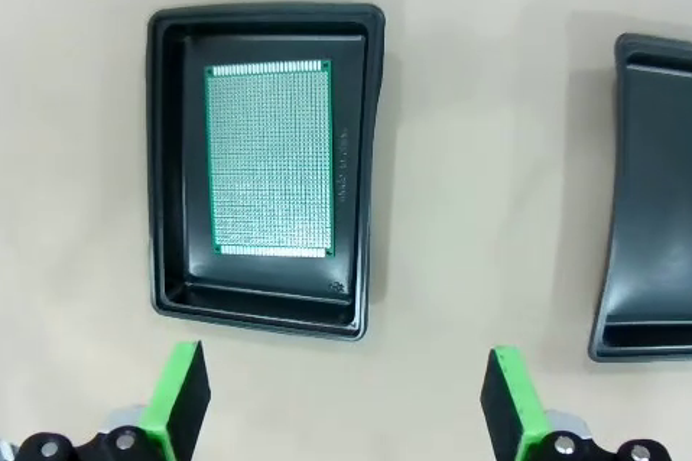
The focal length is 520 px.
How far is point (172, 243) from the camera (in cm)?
31.9
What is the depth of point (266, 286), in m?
0.33
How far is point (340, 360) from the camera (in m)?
0.33
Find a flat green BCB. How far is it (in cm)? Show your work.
Position in the image: (269, 159)
Opposite edges: (267, 62), (270, 254)
Span in pixels = sqrt((270 - 267)^2 + (254 - 62)^2) = 192 px
Actual span: about 11.9 cm
Depth = focal length * actual span / span in pixels = 520 * 11.9 / 192 = 32.2 cm
